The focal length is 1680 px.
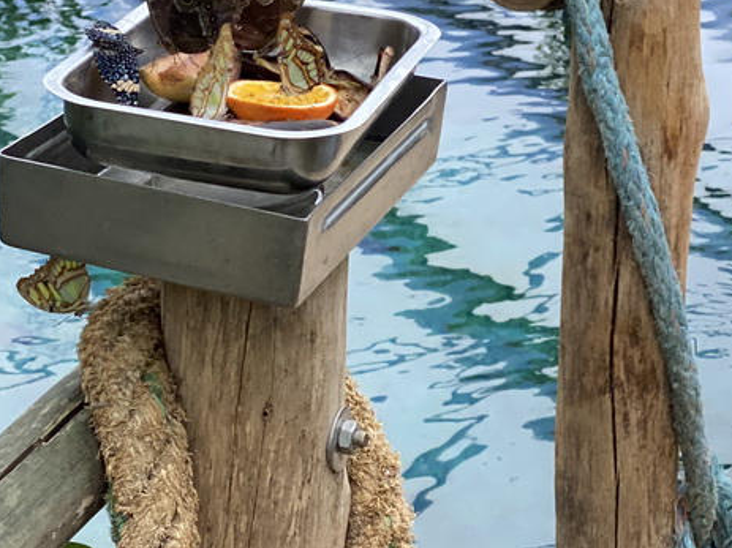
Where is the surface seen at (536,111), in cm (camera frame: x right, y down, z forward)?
(49, -47, 484)

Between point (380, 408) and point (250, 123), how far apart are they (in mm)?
2355

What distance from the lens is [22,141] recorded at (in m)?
1.28

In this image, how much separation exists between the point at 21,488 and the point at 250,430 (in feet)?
0.61

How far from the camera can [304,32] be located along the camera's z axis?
1293 mm

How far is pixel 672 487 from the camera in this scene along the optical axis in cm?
170

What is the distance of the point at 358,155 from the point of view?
131cm

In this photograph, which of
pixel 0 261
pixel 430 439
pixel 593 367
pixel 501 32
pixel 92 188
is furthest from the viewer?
pixel 501 32

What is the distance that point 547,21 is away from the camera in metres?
5.57

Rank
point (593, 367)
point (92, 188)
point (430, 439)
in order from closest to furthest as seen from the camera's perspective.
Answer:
point (92, 188) < point (593, 367) < point (430, 439)

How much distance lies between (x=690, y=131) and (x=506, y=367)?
6.98 feet

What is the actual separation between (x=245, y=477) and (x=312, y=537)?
0.28 ft

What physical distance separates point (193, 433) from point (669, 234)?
531 millimetres

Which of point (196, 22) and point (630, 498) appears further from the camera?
point (630, 498)

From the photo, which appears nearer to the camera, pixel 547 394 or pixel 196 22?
pixel 196 22

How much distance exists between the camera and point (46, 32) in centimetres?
539

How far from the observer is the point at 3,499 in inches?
51.0

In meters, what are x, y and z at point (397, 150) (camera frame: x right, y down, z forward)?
(0.02, -0.10, 1.32)

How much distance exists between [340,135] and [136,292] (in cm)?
28

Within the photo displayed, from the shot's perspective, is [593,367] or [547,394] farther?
[547,394]

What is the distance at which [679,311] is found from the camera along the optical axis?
1.58 metres

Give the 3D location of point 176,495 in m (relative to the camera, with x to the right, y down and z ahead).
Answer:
(-0.15, 0.17, 1.34)

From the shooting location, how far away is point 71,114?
4.09ft
